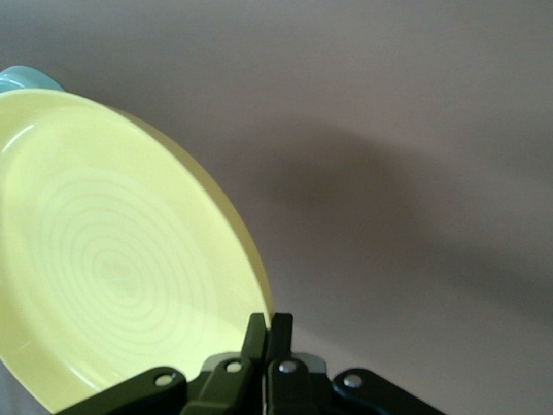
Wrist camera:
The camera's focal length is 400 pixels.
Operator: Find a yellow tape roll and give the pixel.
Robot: not in frame
